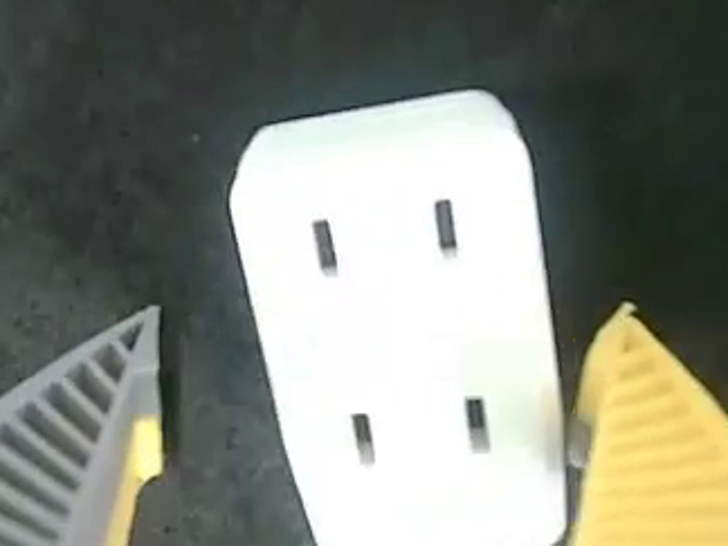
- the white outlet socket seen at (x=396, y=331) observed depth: 10.7 cm
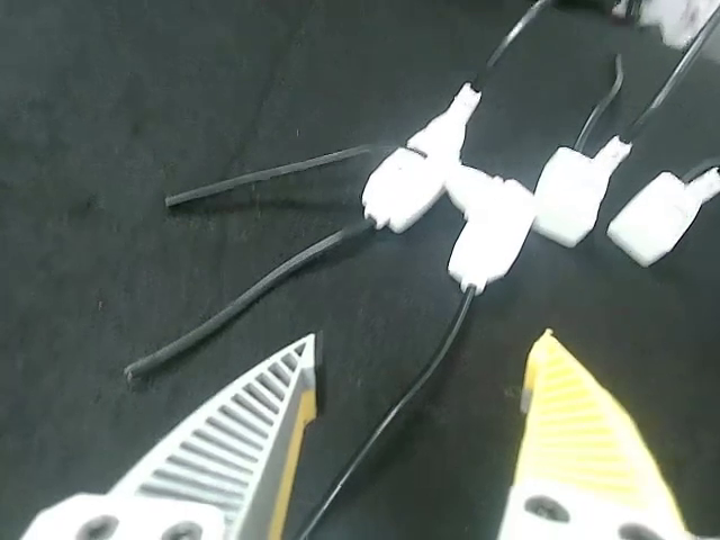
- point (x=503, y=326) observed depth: 24.2 cm
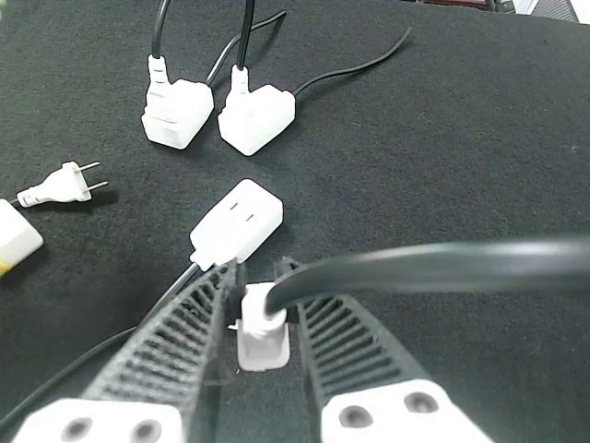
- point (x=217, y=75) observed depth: 31.9 cm
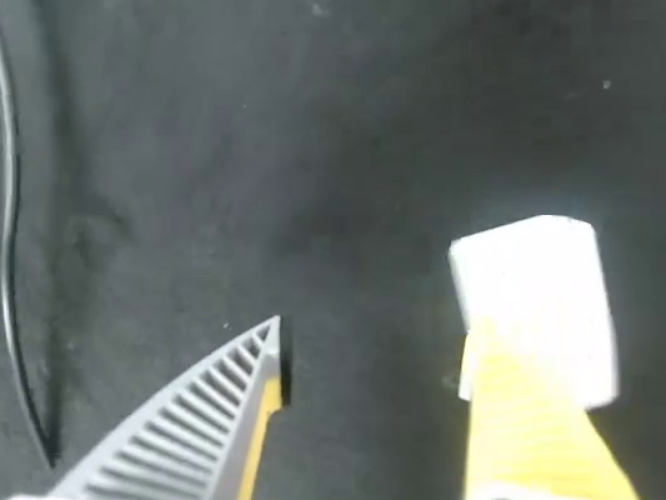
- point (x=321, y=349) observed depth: 16.2 cm
